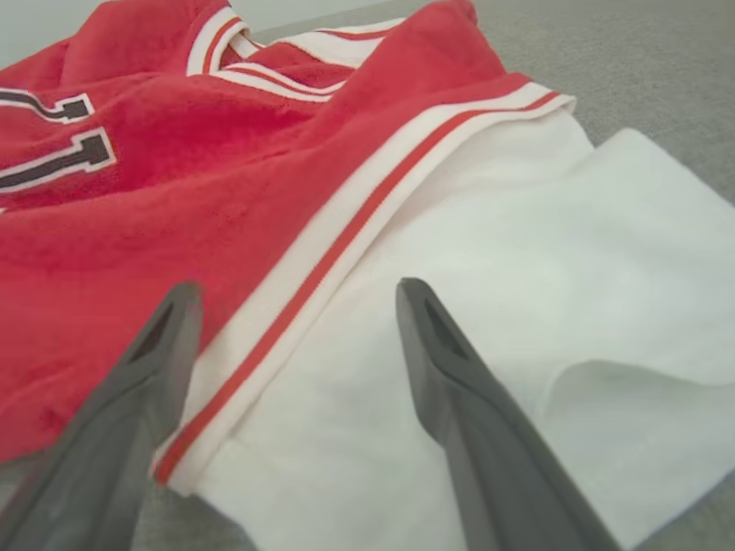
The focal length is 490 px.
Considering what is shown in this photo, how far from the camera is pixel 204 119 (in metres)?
0.181

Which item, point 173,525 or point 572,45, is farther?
point 572,45

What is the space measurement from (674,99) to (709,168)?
42 millimetres

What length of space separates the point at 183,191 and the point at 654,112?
0.161m

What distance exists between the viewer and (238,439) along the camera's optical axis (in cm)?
10.9

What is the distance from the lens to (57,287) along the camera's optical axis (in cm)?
13.5

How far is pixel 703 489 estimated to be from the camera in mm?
97

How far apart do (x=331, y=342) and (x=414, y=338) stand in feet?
0.099

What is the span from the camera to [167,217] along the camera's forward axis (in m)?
0.145

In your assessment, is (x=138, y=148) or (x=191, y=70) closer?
(x=138, y=148)

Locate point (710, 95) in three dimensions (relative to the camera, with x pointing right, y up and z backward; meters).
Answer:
(0.121, 0.064, -0.183)

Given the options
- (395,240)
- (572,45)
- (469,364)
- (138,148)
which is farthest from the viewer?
(572,45)

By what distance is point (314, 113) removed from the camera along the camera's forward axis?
18.5 cm

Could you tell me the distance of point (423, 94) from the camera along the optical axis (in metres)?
0.169

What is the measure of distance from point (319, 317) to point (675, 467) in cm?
8.1

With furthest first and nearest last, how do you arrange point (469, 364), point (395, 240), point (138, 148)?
point (138, 148) > point (395, 240) > point (469, 364)

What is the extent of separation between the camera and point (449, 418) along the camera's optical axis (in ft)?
0.264

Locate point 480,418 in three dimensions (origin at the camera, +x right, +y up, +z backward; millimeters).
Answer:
(17, -22, -77)

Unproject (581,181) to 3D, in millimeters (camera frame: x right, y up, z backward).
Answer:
(59, 26, -143)

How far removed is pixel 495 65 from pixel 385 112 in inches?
2.20

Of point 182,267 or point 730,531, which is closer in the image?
point 730,531

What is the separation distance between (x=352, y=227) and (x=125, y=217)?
0.231ft

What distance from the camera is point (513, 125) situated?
15.6 cm
